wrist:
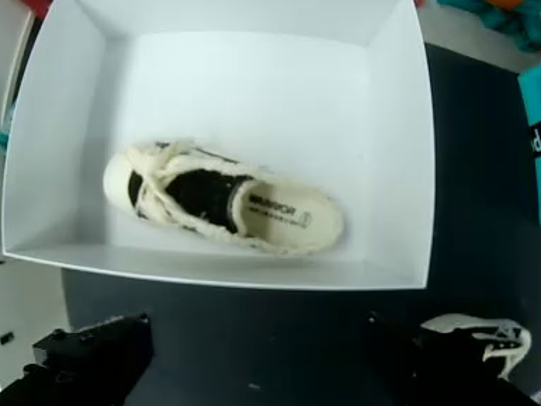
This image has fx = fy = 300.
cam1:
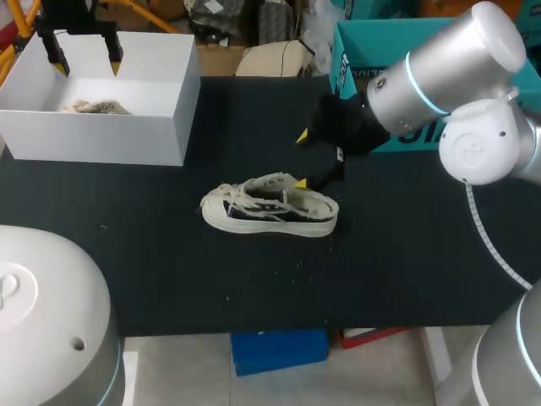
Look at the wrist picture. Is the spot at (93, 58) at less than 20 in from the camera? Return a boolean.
true
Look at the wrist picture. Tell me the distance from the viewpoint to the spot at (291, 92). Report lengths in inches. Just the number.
13.8
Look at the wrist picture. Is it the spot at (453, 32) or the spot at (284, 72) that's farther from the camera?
spot at (453, 32)
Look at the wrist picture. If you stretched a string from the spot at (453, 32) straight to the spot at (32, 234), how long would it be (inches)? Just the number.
69.7
